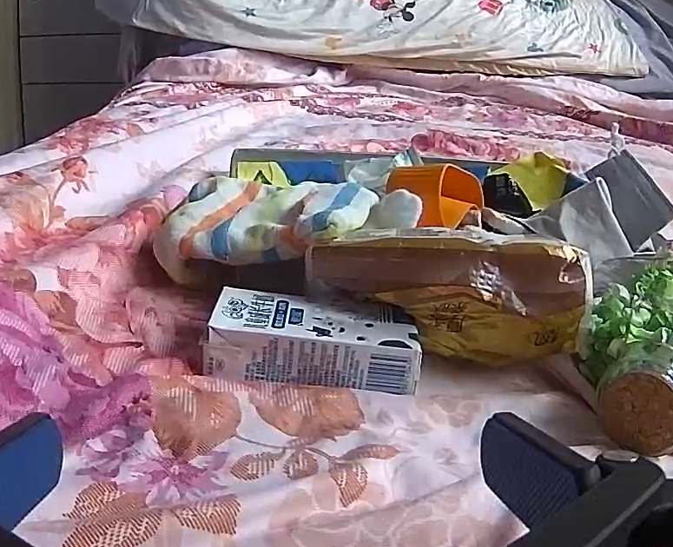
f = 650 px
Q: In terms of distance to the camera, which is greater: the point at (210, 141) or the point at (645, 523)?
A: The point at (210, 141).
Q: I want to know how far the point at (210, 141) is from the point at (614, 365). Roughly is fine. Write numbers in words.
A: Twenty-six inches.
Q: How much distance separates the camera from the point at (620, 401)? Roughly is fine. Write numbers in words.
A: Twelve inches.
